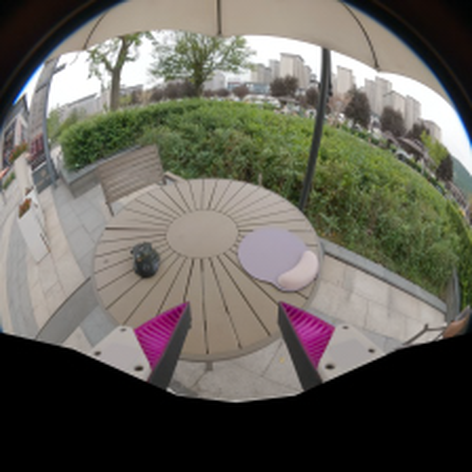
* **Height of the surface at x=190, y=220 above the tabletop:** 0.000m
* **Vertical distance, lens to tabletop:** 0.416m
